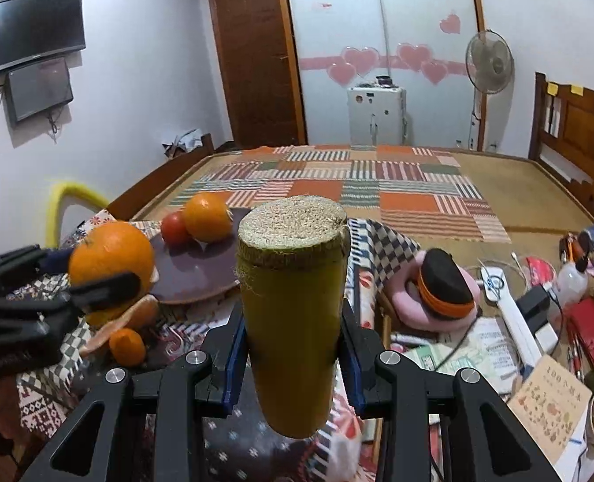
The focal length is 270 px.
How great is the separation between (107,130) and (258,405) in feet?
5.973

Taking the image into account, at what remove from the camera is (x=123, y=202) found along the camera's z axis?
0.867 meters

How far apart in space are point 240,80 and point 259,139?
69.6 cm

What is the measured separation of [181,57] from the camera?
1912 mm

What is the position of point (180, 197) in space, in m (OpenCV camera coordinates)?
(-0.470, -0.174, 1.019)

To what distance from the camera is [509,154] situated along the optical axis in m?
1.381

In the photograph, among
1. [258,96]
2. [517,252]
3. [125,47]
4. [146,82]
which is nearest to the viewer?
[517,252]

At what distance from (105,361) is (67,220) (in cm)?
138.9

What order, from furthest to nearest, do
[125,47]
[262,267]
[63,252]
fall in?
[125,47] > [63,252] > [262,267]

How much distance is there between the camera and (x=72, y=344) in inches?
8.77

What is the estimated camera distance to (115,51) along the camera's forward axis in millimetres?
1186

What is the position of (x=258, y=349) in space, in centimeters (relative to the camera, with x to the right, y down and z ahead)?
(-1.3, 3.8, 8.8)

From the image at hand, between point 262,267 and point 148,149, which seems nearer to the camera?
point 262,267

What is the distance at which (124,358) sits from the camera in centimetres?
18.8

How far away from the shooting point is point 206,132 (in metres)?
2.524

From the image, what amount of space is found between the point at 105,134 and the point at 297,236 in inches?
72.45

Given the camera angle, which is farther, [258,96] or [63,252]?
[258,96]

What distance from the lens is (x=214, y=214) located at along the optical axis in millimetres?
323

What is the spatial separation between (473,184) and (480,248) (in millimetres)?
412

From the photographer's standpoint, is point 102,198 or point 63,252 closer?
point 63,252

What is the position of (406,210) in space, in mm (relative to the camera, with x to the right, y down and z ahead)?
(318, -89, 743)

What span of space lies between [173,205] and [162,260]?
713 millimetres

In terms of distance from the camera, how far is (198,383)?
2.67 inches
